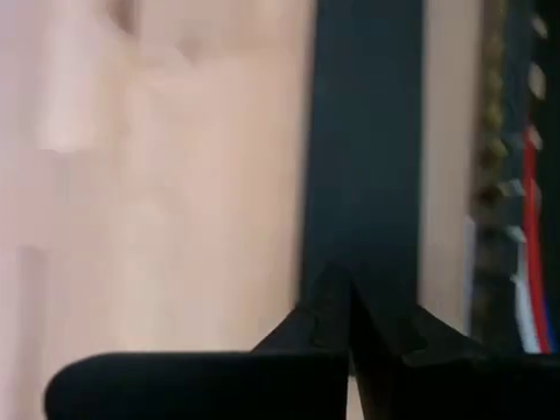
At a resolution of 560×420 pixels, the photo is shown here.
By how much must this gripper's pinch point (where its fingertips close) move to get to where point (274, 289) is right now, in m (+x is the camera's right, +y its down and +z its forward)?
(-0.023, 0.014, 0.054)

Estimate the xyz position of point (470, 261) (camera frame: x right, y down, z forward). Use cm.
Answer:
(7.8, 2.1, 14.7)

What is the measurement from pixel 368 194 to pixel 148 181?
0.329ft

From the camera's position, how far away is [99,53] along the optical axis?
0.196 m

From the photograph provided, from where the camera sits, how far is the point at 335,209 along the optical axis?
0.159 metres

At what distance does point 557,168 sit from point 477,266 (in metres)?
0.053

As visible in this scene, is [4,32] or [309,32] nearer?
[309,32]

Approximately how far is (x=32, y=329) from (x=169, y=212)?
82mm

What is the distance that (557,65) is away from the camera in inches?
5.90

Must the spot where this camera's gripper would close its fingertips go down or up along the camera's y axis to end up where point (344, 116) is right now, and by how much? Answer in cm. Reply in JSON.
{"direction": "up", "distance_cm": 6.2}

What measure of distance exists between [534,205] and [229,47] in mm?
152

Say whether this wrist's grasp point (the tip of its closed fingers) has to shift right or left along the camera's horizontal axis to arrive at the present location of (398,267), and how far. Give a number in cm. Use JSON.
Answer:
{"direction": "right", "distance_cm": 2.8}

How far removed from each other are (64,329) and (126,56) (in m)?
0.132

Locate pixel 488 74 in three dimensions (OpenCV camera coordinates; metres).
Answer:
(0.088, -0.058, 0.152)

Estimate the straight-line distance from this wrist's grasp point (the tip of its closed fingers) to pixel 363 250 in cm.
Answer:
4.9

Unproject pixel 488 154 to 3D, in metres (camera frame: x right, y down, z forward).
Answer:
(0.085, -0.023, 0.146)

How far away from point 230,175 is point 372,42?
8.8 centimetres

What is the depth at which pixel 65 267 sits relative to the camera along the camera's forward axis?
182 mm

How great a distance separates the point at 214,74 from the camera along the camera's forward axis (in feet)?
0.598

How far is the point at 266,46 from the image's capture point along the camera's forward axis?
179 millimetres

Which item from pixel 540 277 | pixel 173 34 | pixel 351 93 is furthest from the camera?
pixel 173 34

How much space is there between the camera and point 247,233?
0.550 ft

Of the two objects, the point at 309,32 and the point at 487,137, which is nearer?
the point at 487,137

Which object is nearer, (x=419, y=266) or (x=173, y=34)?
(x=419, y=266)

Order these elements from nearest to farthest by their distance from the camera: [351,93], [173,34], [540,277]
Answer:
1. [540,277]
2. [351,93]
3. [173,34]

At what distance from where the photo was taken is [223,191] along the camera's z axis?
0.566 feet

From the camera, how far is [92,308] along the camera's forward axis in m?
0.177
